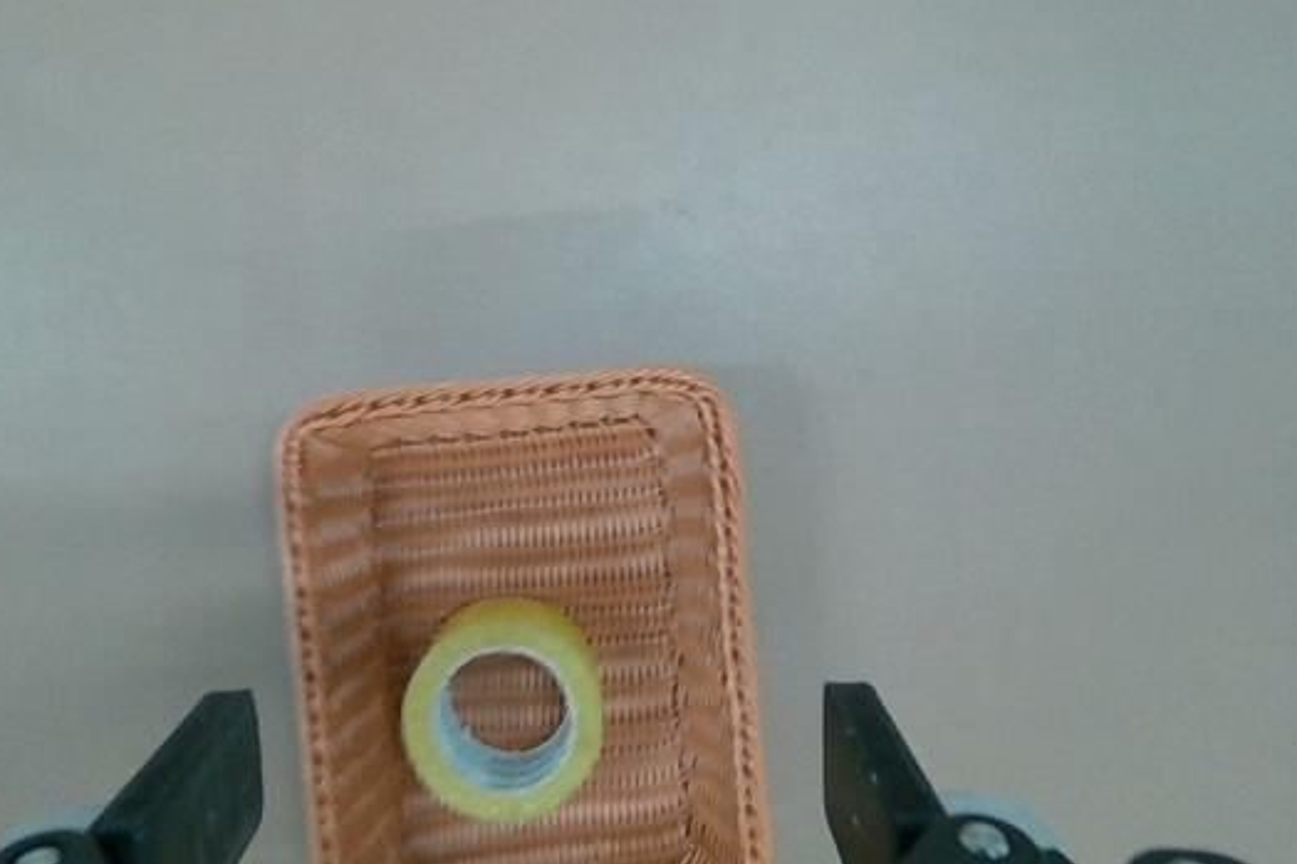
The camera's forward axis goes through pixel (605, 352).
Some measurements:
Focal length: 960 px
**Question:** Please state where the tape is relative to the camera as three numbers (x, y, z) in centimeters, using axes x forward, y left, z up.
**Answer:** 52.4, 6.8, -23.5

